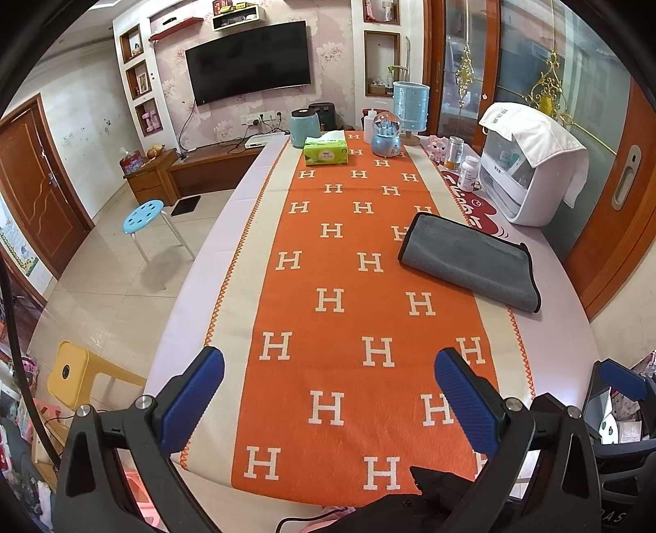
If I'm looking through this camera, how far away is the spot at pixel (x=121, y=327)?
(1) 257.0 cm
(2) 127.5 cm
2
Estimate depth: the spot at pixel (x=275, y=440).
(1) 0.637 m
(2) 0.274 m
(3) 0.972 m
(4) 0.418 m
2
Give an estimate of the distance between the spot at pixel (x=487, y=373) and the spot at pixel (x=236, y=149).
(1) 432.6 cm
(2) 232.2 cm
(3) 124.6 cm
2
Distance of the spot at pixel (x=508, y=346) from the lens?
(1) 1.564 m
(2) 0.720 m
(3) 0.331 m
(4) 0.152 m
3
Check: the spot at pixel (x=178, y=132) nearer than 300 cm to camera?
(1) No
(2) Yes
2
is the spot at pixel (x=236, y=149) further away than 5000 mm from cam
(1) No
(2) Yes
1
